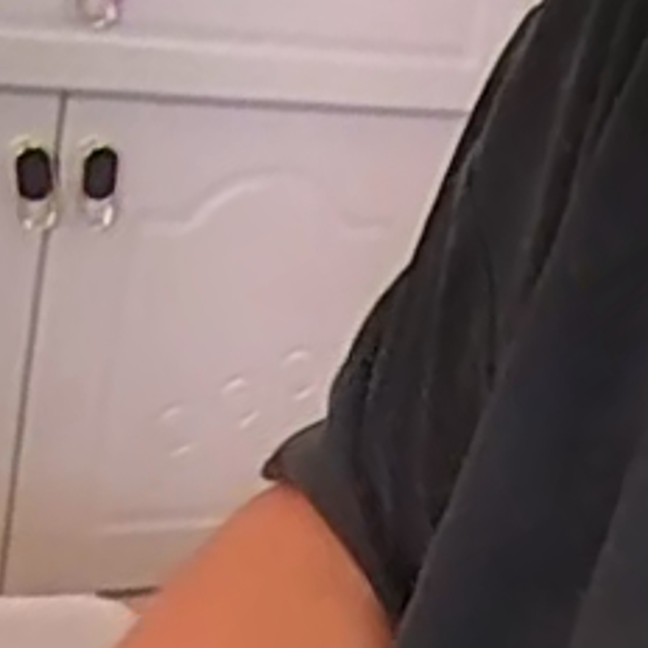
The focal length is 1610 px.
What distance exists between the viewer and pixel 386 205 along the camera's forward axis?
1.15m

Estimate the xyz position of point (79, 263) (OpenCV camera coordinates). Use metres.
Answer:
(-0.166, -0.041, 1.098)

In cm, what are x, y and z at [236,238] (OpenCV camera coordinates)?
(-6.1, -6.0, 112.2)

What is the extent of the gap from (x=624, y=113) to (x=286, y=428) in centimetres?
97.4

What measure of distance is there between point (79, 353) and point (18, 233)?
0.353 feet

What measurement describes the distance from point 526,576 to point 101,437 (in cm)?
93.4

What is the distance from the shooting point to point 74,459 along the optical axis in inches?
45.62

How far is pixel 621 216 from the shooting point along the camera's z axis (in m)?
0.24

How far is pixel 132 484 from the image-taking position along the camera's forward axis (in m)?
1.18

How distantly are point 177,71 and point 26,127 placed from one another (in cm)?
10.2

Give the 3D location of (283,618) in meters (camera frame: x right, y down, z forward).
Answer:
(-0.008, 0.061, 0.339)

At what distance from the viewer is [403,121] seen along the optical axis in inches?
43.16

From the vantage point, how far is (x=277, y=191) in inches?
43.62

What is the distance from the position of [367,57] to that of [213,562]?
728mm

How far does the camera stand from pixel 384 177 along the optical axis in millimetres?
1129

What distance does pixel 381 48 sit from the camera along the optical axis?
105.3 cm

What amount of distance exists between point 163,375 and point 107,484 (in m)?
0.09

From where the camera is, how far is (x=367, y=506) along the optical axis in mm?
346
